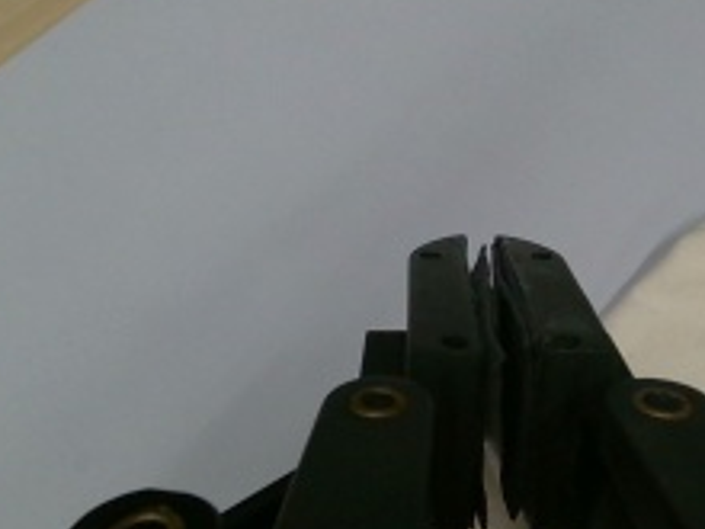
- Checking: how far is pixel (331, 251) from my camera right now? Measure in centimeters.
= 19.6
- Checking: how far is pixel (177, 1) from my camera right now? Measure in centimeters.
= 24.3
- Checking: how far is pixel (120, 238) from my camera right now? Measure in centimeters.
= 20.6
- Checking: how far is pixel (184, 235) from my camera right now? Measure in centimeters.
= 20.4
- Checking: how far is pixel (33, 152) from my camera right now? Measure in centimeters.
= 22.3
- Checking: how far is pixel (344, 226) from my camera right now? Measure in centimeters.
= 19.9
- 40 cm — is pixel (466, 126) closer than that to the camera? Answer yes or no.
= yes
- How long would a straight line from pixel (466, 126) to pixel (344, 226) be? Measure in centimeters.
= 4.9
